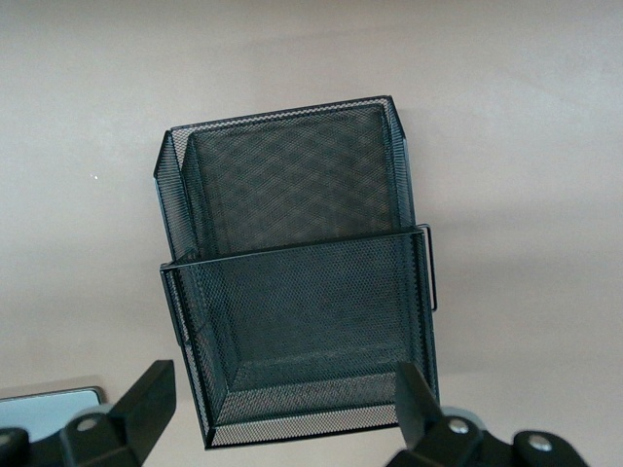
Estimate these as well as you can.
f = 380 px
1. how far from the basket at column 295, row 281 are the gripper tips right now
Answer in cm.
around 34.1 cm
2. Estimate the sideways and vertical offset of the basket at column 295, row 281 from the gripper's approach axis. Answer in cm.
1.1 cm to the left and 4.2 cm down
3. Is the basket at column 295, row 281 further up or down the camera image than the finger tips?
up
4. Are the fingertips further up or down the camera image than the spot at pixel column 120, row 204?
down
